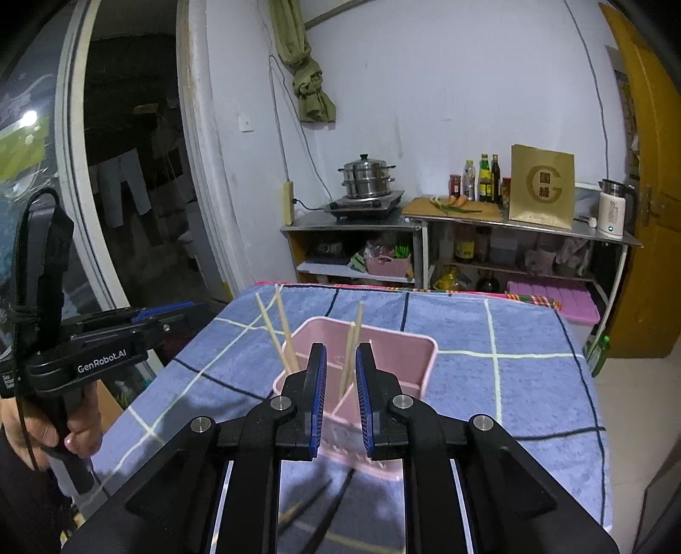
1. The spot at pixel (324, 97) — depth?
around 1.32 metres
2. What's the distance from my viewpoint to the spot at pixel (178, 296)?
around 2.39 metres
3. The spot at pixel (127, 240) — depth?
around 2.44 metres
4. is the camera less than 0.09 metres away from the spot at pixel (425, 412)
yes
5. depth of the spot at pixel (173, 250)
around 3.06 metres
